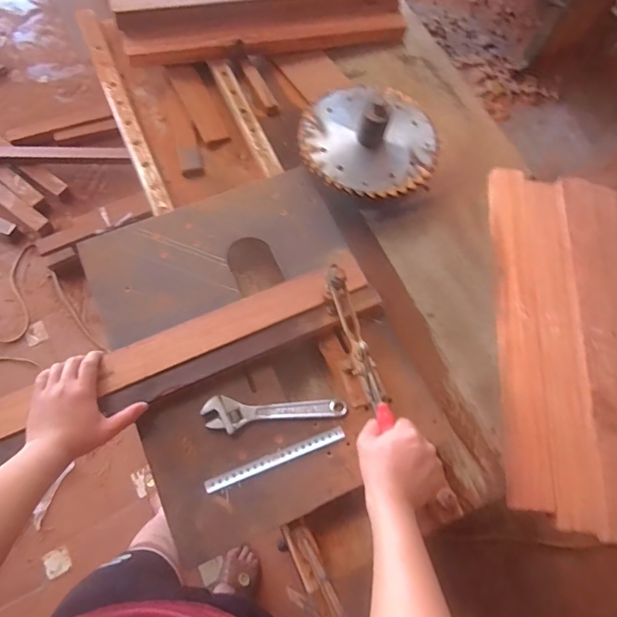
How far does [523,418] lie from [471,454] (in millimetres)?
97

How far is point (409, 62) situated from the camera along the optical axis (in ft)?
3.301

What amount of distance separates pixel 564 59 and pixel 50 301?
2448 millimetres

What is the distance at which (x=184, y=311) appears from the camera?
70.8cm

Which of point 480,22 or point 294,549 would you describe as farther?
point 480,22

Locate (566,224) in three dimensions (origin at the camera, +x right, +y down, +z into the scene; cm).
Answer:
(44.3, -14.5, 84.1)

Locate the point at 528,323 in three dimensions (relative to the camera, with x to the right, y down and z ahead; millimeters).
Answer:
(349, 24, 775)

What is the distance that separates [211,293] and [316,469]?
30.1 centimetres

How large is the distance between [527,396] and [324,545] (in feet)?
1.236

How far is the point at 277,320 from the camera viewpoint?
2.248 ft

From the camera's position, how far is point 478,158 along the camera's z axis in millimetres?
932

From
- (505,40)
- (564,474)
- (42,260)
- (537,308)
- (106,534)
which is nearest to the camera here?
(564,474)

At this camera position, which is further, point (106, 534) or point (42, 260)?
point (42, 260)

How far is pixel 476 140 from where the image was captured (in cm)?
94.0

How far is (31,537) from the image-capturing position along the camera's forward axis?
133.5 centimetres

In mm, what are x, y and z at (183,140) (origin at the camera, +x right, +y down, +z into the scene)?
(-237, -314, 872)

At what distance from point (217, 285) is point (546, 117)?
2.170 meters

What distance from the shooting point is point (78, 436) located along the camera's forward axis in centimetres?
56.4

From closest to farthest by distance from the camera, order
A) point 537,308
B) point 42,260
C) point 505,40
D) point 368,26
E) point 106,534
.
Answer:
point 537,308, point 368,26, point 106,534, point 42,260, point 505,40

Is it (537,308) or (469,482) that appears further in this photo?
(537,308)

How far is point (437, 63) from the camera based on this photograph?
3.393 feet

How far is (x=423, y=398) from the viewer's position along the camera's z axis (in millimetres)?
693

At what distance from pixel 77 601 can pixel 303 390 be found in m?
0.450
